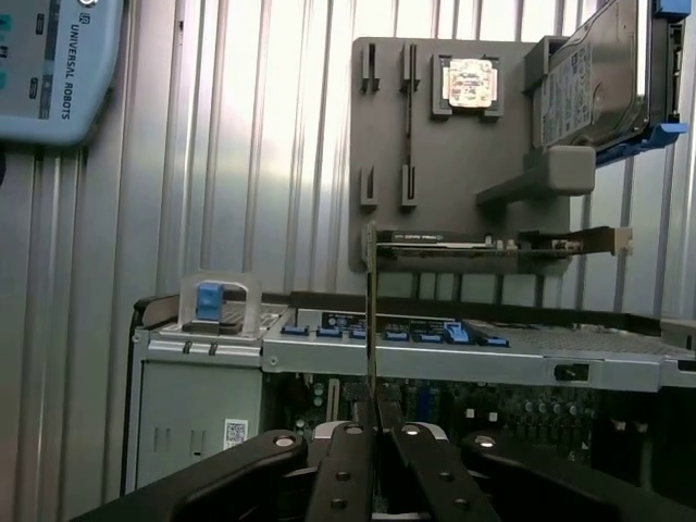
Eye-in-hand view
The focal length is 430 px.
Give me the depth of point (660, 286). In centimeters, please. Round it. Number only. 41
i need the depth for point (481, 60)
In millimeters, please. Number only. 384
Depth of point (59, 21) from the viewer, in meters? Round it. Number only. 0.36
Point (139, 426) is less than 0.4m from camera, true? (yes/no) Yes.
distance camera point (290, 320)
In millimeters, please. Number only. 329
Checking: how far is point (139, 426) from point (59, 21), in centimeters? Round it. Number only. 34
